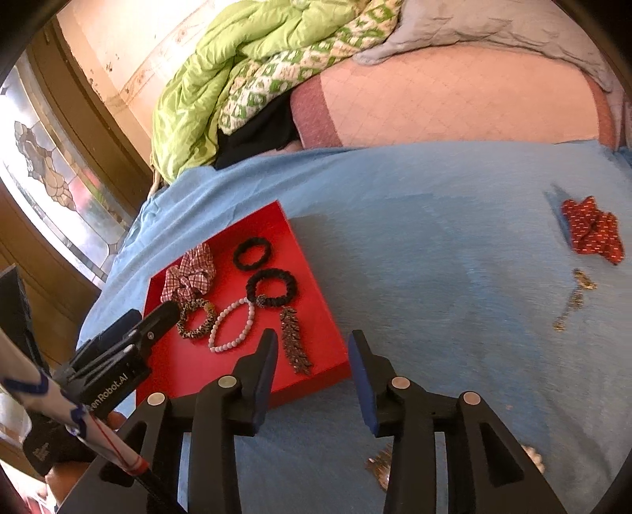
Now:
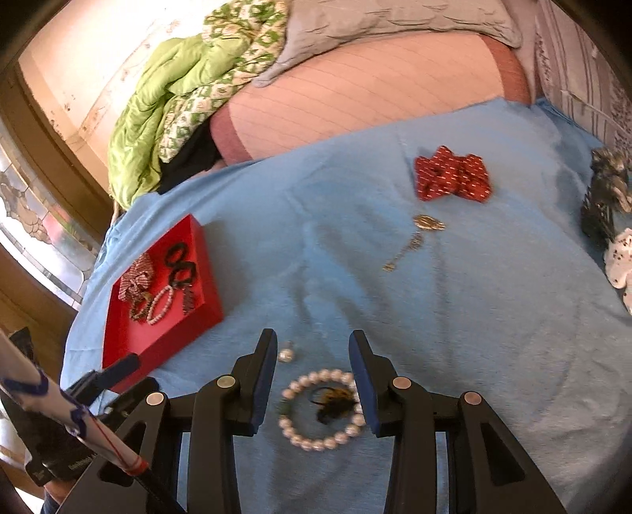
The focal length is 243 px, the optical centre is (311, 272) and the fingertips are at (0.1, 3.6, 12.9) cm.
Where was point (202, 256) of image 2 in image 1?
[302, 265]
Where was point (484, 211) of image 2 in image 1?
[617, 276]
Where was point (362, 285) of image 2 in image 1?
[541, 346]
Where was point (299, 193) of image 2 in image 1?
[437, 204]
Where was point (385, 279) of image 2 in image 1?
[557, 341]
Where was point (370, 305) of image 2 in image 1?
[551, 372]
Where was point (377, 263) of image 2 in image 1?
[548, 320]
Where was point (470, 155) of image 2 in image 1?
[609, 213]
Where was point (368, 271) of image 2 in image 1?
[544, 329]
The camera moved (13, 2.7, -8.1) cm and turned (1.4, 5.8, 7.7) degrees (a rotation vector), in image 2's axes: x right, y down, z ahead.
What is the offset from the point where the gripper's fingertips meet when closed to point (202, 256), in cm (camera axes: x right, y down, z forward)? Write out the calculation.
Match in image 1: (302, 265)
Lens distortion: too large to triangulate
Depth by eye ~ 32.0 cm
Right of the camera ~ -15.5 cm
Down from the camera ~ -2.3 cm
Offset = (right, down, depth) - fingertips = (-15.5, -2.3, 32.0) - (0.1, 3.6, 12.9) = (-15.6, -5.9, 19.1) cm
Between the fingers? no
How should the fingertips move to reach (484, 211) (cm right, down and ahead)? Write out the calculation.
Match in image 1: (617, 276)
Lens distortion: too large to triangulate
Depth by eye ~ 20.0 cm
Right of the camera ~ 18.1 cm
Down from the camera ~ -6.3 cm
Offset = (right, down, depth) - fingertips = (18.1, -6.3, 20.0) - (0.1, 3.6, 12.9) = (18.0, -9.9, 7.1) cm
Between the fingers? no
